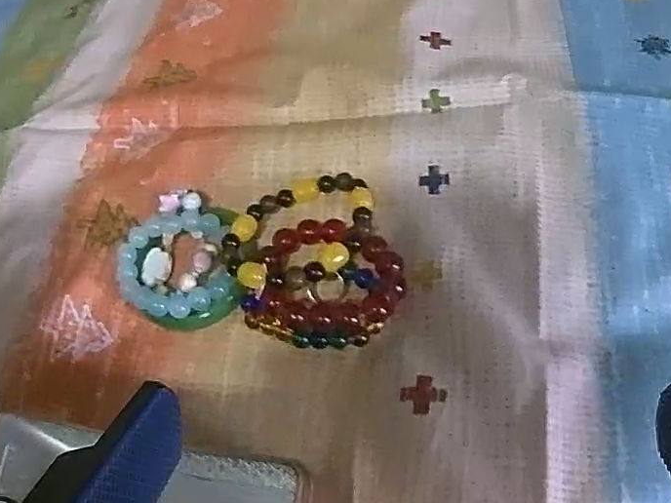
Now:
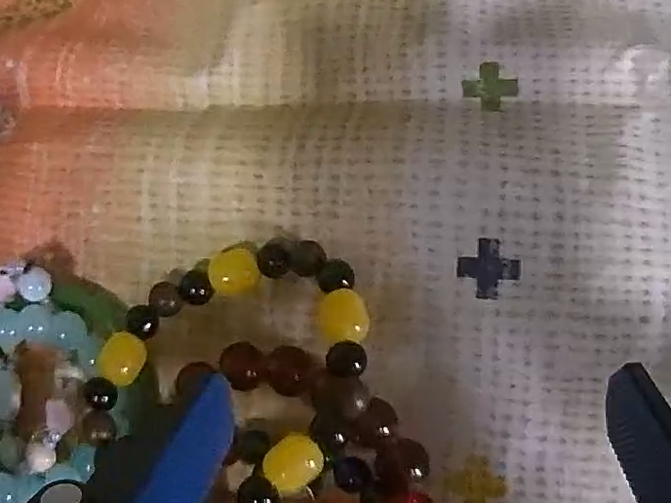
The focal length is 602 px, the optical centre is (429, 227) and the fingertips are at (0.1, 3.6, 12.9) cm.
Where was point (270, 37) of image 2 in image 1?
[321, 87]
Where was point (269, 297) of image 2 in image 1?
[323, 200]
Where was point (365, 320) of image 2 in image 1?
[371, 201]
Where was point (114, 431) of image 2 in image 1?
[239, 260]
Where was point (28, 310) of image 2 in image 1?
[186, 213]
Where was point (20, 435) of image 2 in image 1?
[172, 280]
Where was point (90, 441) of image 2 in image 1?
[223, 261]
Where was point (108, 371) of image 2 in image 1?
[237, 231]
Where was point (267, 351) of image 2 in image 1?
[322, 222]
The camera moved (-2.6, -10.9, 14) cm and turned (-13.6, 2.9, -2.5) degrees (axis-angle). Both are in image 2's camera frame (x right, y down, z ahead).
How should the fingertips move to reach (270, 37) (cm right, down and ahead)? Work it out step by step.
In image 1: (321, 87)
Lens distortion: significant, but it mostly cancels in the depth
With the camera's turn undone = (321, 87) rotated by (13.6, -2.9, 2.5) degrees = (288, -84)
Shift in y = -84 - 37 = -121 px
Pixels from centre = -84 - 227 = -311 px
Depth = (focal length * move down - pixels from centre * move ahead) / shift = (602 * (-10.9) - (-311) * 14) / (-121) = (-6561.8 - (-4354)) / (-121) = -2207.8 / (-121) = 18.2 cm
Right of the camera ~ -5.1 cm
Down from the camera ~ -6.2 cm
Offset = (right, down, depth) - fingertips = (-5.1, -6.2, 18.2) - (0.1, 3.6, 12.9) = (-5.2, -9.8, 5.3) cm
If I closed now, would that point be between the fingertips? no
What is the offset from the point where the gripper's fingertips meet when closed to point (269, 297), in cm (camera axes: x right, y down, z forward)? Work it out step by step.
In image 1: (323, 200)
Lens distortion: small
With the camera's turn undone = (323, 200) rotated by (13.6, -2.9, 2.5) degrees = (291, 46)
Shift in y = 46 - 297 = -251 px
Pixels from centre = 46 - 227 = -181 px
Depth = (focal length * move down - pixels from centre * move ahead) / shift = (602 * (-10.9) - (-181) * 14) / (-251) = (-6561.8 - (-2534)) / (-251) = -4027.8 / (-251) = 16.0 cm
Right of the camera = (x - centre x) * depth / focal length = (269 - 429) * 16.0 / 602 = -4.3 cm
Down from the camera = (y - centre y) * depth / focal length = (297 - 227) * 16.0 / 602 = 1.9 cm
Offset = (right, down, depth) - fingertips = (-4.3, 1.9, 16.0) - (0.1, 3.6, 12.9) = (-4.4, -1.7, 3.1) cm
If I closed now, would that point be between the fingertips? no
